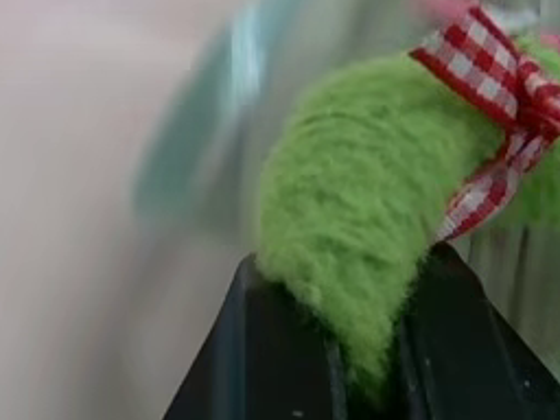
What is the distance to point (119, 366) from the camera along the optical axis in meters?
0.27

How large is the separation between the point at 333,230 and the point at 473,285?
1.4 centimetres

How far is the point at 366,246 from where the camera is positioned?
7.6 centimetres

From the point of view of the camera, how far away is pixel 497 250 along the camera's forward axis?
9.8 centimetres

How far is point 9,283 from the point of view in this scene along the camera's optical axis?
0.978ft

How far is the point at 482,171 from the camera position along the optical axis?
3.39 inches

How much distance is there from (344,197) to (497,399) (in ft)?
0.07

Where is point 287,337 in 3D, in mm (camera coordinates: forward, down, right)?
(69, 10, 1)

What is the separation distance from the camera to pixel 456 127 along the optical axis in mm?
84

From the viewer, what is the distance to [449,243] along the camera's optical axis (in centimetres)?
8.4

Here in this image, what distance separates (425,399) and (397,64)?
3.5 centimetres

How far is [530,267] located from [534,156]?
0.051 feet

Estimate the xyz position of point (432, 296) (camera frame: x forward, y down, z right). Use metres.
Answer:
(0.075, 0.007, 0.013)

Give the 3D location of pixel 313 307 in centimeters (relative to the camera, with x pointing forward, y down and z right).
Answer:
(7.3, 0.8, 0.3)

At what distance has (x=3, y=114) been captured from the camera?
37.4 centimetres

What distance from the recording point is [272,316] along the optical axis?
0.236ft
